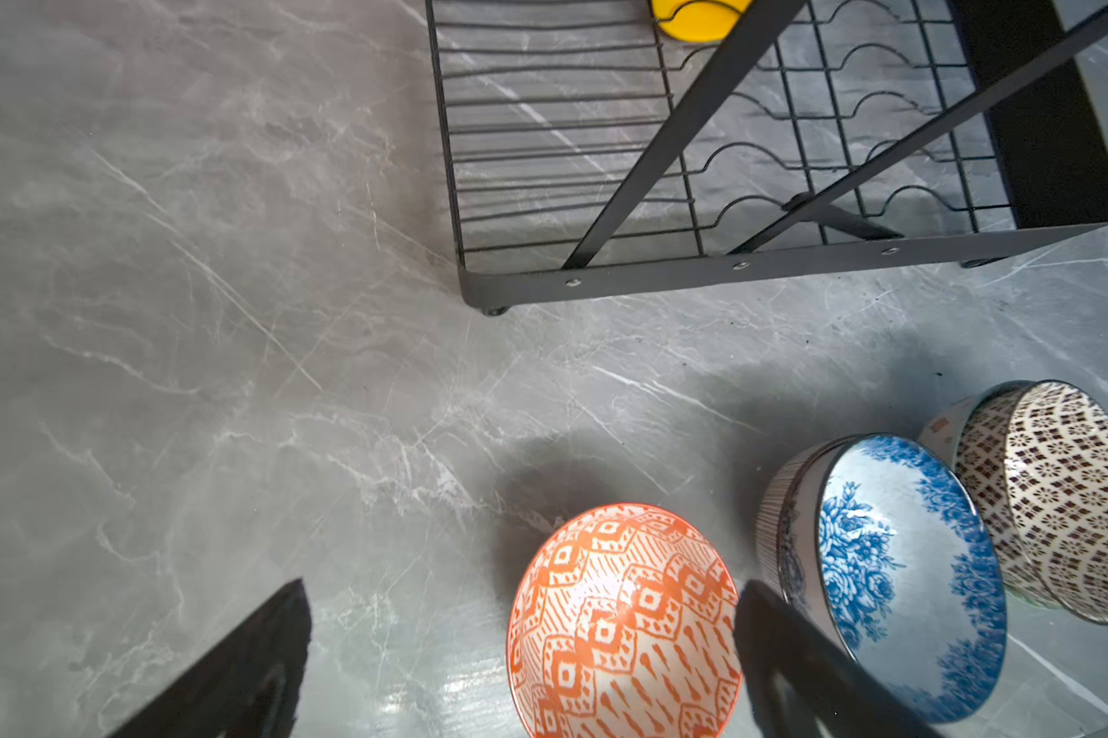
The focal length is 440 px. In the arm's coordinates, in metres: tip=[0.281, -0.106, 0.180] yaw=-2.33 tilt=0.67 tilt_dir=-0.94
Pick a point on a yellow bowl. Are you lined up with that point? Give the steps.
Yellow bowl: pixel (700, 21)
Going straight down, the gripper lands at: (481, 507)
Gap right in the image ~ 0.150 m
Gap up in the image ~ 0.311 m
Image right, in the arm's axes = (cos(yaw), sin(yaw)) = (cos(-2.33), sin(-2.33)) = (-0.688, -0.725)
Image up, in the arm's axes = (-sin(yaw), cos(yaw)) = (0.725, -0.688)
Move = gap right * image right + gap up * image up = 0.150 * (-0.688, -0.725) + 0.311 * (0.725, -0.688) = (0.122, -0.323) m
New position = tip + move = (0.281, -0.106) + (0.122, -0.323) = (0.403, -0.429) m
Length of the move = sqrt(0.122**2 + (-0.323)**2) = 0.345 m
Lined up (within 0.02 m)? 0.345 >= 0.02, so no
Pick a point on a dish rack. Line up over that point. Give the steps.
Dish rack: pixel (652, 163)
Going straight down, the gripper lands at: (481, 507)
Gap right in the image ~ 0.044 m
Gap up in the image ~ 0.115 m
Image right, in the arm's axes = (cos(yaw), sin(yaw)) = (cos(-2.33), sin(-2.33)) = (-0.688, -0.725)
Image up, in the arm's axes = (-sin(yaw), cos(yaw)) = (0.725, -0.688)
Move = gap right * image right + gap up * image up = 0.044 * (-0.688, -0.725) + 0.115 * (0.725, -0.688) = (0.053, -0.111) m
New position = tip + move = (0.281, -0.106) + (0.053, -0.111) = (0.334, -0.217) m
Length of the move = sqrt(0.053**2 + (-0.111)**2) = 0.123 m
Already lined up (within 0.02 m)? 0.123 >= 0.02, so no
